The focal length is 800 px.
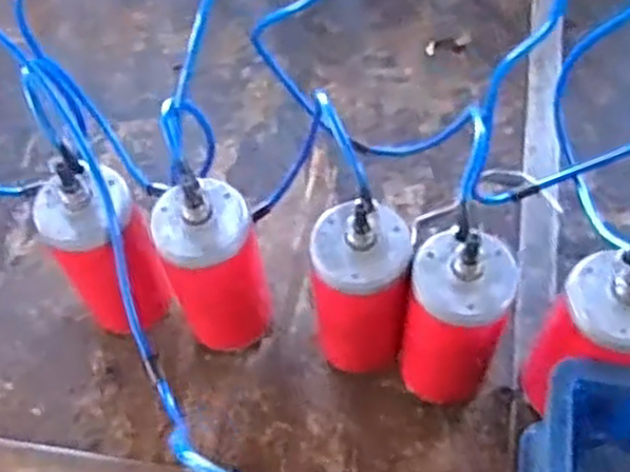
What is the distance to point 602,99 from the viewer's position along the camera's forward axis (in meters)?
0.85

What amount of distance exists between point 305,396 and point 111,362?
177 mm

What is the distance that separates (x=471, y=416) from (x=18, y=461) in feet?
1.26

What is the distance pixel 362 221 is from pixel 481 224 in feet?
0.83

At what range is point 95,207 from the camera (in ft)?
1.95

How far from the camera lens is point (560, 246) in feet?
2.48

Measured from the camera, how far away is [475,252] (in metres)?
0.54

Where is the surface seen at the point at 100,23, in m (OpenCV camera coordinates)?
(-0.249, -0.247, 0.930)

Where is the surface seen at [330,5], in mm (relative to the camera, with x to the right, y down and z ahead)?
(18, -259, 901)

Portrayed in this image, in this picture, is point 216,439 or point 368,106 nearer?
point 216,439

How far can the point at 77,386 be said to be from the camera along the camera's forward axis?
707mm

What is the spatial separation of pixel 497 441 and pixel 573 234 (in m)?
0.22

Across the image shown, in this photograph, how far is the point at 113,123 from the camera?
86.7 cm

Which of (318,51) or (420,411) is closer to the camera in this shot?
(420,411)

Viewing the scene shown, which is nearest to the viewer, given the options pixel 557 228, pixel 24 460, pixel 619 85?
pixel 24 460

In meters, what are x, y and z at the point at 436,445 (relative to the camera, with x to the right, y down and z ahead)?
(0.103, 0.177, 0.679)

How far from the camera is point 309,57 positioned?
87.1cm

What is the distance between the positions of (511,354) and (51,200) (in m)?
0.41

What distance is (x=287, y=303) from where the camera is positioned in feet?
2.44

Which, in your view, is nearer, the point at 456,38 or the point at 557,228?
the point at 557,228

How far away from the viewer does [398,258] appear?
0.58 meters

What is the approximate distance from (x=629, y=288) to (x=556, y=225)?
0.796 ft

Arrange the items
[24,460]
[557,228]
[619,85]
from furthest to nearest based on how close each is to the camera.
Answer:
[619,85] > [557,228] > [24,460]
